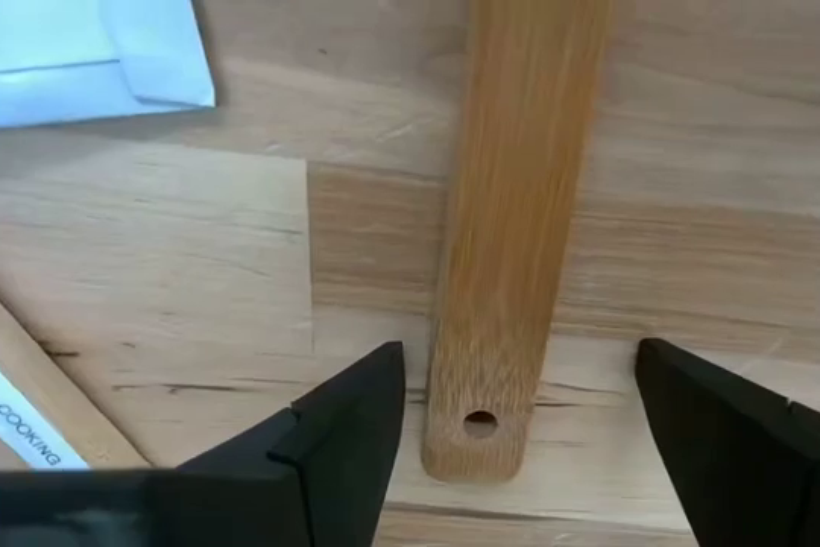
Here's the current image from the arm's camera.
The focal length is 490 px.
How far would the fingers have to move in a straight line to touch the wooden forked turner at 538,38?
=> Around 65 millimeters to the wooden forked turner at 538,38.
